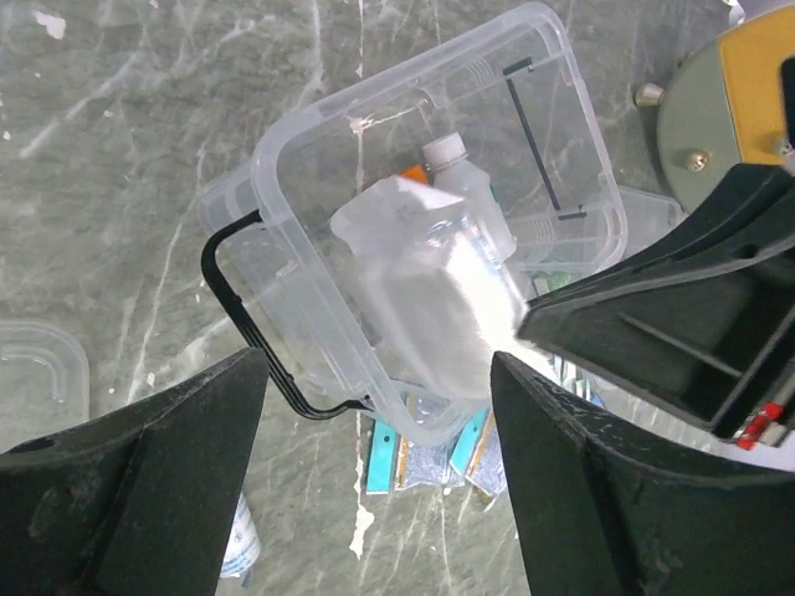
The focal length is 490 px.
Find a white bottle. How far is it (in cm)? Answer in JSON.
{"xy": [456, 176], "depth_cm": 34.9}
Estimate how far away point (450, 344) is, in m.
0.185
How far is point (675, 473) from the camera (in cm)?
5.7
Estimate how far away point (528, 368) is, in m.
0.125
